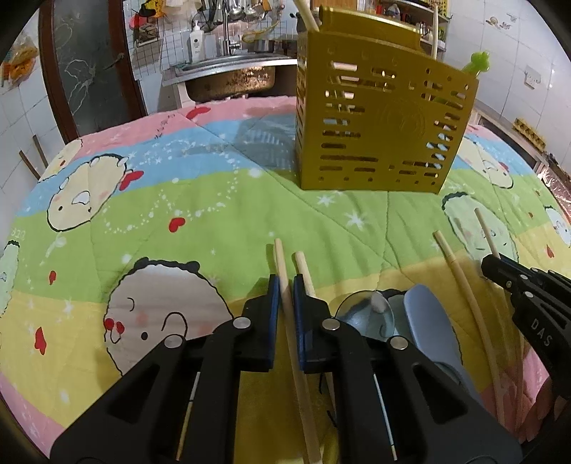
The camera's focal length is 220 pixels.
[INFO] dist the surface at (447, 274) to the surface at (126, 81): 63.0 in
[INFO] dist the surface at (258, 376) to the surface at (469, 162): 14.4 in
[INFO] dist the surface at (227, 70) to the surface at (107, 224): 32.5 in
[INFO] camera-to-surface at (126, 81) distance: 33.6 in
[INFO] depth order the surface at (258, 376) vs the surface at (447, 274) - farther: the surface at (447, 274)
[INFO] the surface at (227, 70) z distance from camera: 27.4 in
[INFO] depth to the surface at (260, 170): 7.7 in
